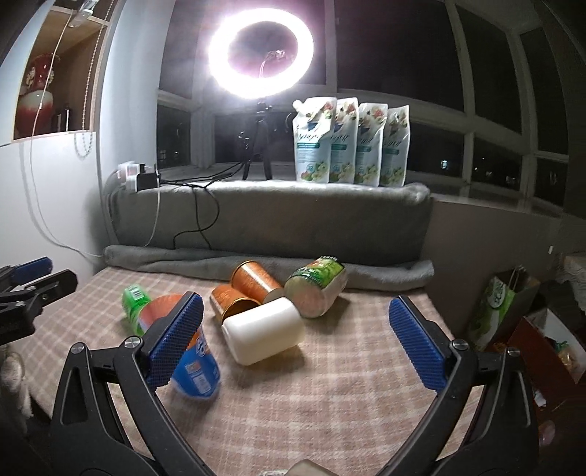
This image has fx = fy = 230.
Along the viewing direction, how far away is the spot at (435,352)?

Approximately 6.3 centimeters

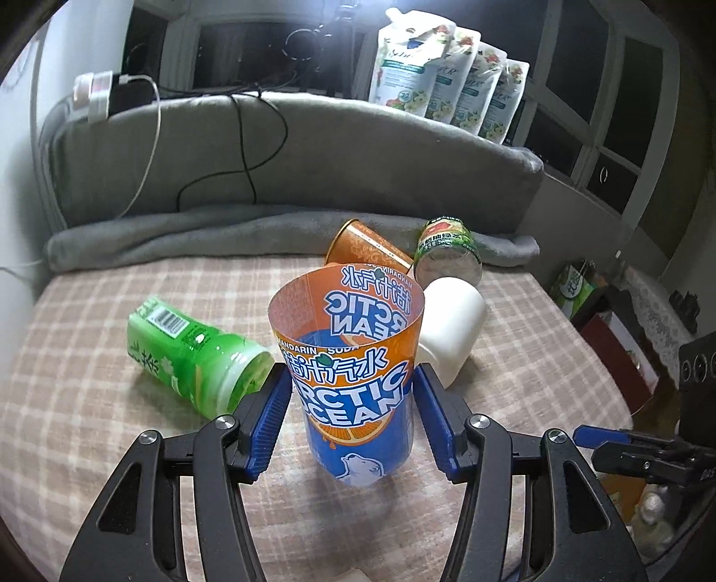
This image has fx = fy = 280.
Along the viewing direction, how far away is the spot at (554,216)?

Approximately 46.9 centimeters

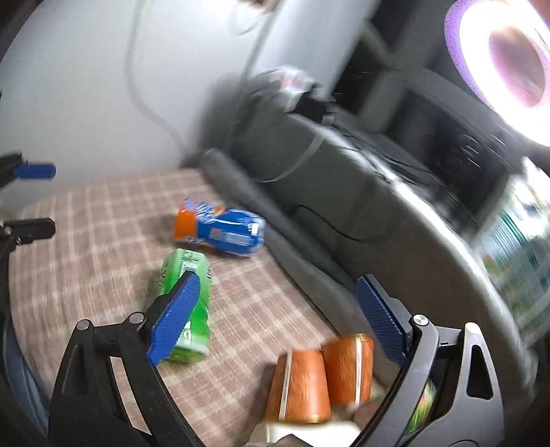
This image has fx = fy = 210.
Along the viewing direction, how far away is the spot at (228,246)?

Approximately 26.9 centimeters

